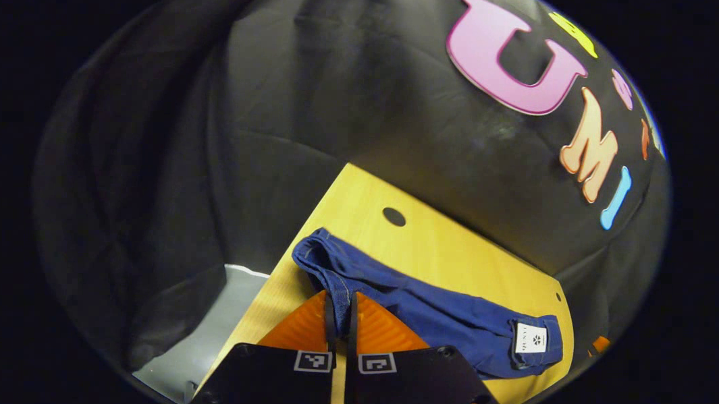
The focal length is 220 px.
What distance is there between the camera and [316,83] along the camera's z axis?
38.8cm

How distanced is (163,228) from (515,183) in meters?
0.87

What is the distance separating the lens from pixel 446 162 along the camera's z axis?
17.57 inches

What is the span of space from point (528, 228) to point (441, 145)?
0.39 m

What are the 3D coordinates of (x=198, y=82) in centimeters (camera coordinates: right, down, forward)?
(-33.0, -29.0, 28.7)

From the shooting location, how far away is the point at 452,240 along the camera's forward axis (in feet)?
1.48

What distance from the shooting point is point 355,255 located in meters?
0.26

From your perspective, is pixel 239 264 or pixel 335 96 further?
pixel 239 264

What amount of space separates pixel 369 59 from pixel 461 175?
34.8 cm

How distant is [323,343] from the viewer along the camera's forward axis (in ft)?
0.26

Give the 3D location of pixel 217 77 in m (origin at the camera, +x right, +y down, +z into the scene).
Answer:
(-0.310, -0.322, 0.328)

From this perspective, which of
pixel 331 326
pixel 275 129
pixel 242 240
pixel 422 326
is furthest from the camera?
pixel 242 240

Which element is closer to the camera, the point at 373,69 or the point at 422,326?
the point at 422,326

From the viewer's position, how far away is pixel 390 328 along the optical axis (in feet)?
0.32

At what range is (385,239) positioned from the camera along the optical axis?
358mm

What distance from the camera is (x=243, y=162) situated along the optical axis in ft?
1.60

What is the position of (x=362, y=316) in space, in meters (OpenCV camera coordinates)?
(0.003, 0.075, 0.109)

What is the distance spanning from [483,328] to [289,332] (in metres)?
0.31

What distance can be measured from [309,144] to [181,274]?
1.941 ft

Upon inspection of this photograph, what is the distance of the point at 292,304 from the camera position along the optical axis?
18.5cm

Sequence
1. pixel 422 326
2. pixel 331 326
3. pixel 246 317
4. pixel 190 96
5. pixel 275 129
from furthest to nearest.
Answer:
pixel 275 129
pixel 190 96
pixel 422 326
pixel 246 317
pixel 331 326

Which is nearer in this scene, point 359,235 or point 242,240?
point 359,235

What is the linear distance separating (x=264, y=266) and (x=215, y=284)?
244 mm
